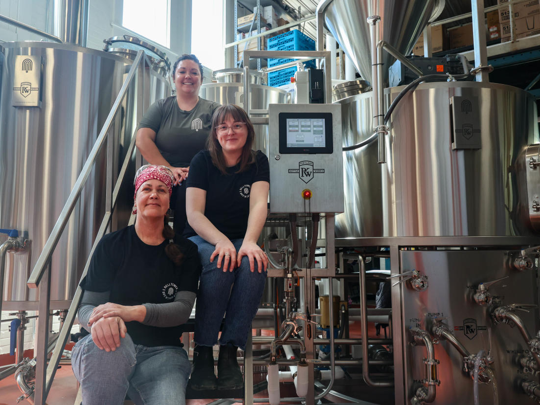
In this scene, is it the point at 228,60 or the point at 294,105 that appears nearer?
the point at 294,105

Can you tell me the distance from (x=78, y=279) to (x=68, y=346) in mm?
2088

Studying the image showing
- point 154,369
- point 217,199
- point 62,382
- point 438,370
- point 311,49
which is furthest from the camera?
point 311,49

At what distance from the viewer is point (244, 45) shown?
7.51m

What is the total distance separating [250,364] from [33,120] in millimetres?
2002

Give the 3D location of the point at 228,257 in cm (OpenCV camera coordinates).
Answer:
(-16, 21, 178)

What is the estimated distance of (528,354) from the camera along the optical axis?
8.38 ft

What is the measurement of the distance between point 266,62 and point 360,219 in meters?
5.92

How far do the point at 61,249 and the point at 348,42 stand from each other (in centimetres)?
266

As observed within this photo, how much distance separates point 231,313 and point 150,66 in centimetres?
205

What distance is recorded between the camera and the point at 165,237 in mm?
1823

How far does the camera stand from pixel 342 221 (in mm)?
2974

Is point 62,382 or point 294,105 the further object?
point 62,382

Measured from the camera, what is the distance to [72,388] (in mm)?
3281

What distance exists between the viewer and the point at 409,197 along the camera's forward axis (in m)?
2.61

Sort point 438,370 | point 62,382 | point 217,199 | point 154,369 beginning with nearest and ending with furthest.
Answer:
point 154,369
point 217,199
point 438,370
point 62,382

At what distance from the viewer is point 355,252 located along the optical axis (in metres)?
3.22

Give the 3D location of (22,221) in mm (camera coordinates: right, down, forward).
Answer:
(-1473, 115, 2657)

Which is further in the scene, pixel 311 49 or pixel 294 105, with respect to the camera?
pixel 311 49

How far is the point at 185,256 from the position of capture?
1.77 meters

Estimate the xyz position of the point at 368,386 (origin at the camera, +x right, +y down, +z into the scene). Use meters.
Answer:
(0.71, 1.32, 3.29)

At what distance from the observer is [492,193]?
2.59 meters

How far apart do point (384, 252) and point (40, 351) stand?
6.81ft
